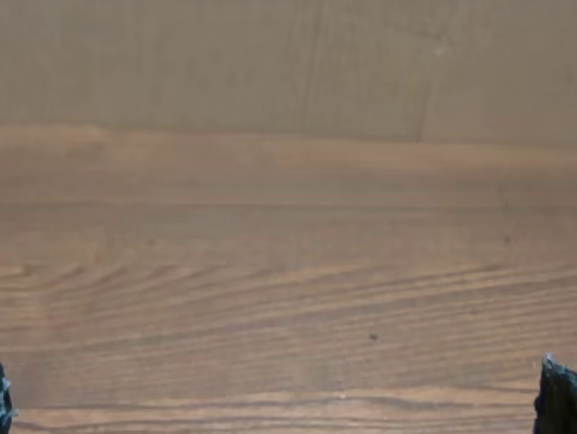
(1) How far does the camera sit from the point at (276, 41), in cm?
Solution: roughly 58.5 cm
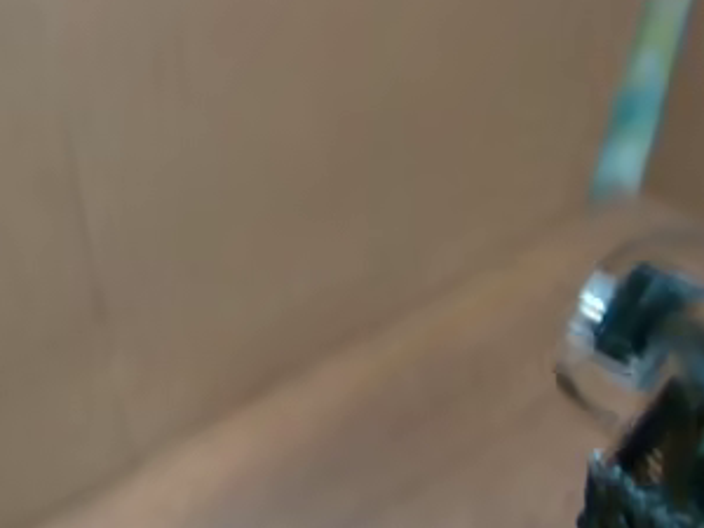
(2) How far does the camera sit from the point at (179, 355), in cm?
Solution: roughly 67.2 cm
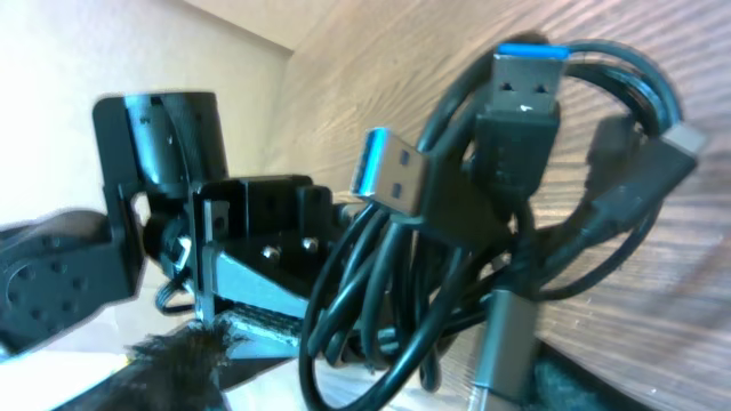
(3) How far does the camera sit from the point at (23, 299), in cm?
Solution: roughly 19.3 cm
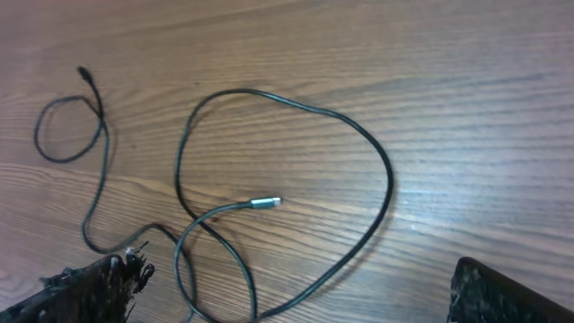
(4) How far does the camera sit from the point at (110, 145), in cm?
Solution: roughly 44.7 cm
